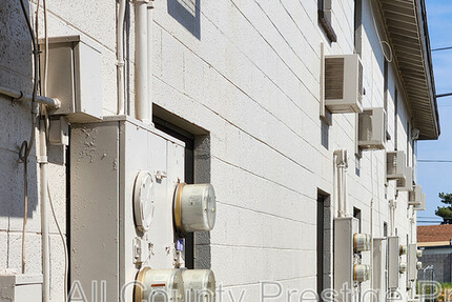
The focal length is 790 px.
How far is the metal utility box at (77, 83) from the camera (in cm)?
256.8
